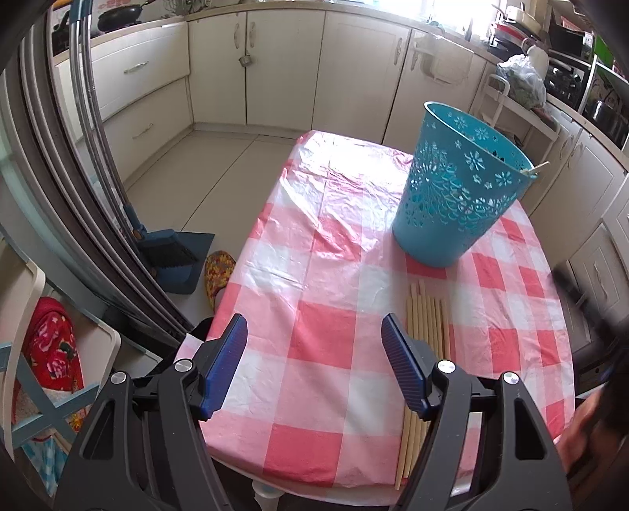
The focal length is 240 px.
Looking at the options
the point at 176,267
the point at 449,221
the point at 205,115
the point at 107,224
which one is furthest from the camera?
the point at 205,115

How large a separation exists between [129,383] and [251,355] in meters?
0.130

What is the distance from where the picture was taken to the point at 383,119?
0.995m

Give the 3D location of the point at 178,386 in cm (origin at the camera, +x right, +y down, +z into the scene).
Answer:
(-4.4, 4.3, 6.1)

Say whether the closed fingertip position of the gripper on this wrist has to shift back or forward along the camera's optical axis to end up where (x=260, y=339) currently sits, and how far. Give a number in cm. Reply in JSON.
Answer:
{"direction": "forward", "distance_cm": 6.1}

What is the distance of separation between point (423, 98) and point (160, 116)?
4.197ft

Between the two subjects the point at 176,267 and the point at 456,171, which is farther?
the point at 176,267

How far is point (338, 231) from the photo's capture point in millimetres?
277

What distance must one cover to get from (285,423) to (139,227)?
1.787 feet

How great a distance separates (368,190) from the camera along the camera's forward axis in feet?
1.083

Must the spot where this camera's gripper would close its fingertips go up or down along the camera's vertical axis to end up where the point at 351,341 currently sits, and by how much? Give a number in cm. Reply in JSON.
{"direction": "down", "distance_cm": 4.1}

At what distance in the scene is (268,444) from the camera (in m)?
0.138

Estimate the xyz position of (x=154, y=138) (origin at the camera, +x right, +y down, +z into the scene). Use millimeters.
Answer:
(-809, -598, 936)

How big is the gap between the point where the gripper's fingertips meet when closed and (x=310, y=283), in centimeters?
10.1

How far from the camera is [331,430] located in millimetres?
150

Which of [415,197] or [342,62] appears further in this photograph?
[342,62]

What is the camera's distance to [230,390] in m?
0.160

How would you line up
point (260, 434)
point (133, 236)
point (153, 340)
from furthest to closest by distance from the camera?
1. point (153, 340)
2. point (133, 236)
3. point (260, 434)

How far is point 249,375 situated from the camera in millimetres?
171

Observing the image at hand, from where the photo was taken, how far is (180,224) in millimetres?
813

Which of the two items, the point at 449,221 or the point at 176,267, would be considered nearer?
the point at 449,221

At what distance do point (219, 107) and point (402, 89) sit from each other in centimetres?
96.4

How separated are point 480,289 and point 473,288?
0.042 feet

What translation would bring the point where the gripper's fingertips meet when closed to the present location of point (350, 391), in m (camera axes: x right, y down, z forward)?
(0.031, 0.076, 0.042)

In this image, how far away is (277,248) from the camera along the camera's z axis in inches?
9.91

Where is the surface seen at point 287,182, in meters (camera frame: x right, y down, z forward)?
(-0.033, -0.098, 0.316)

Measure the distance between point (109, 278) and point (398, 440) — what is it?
420 mm
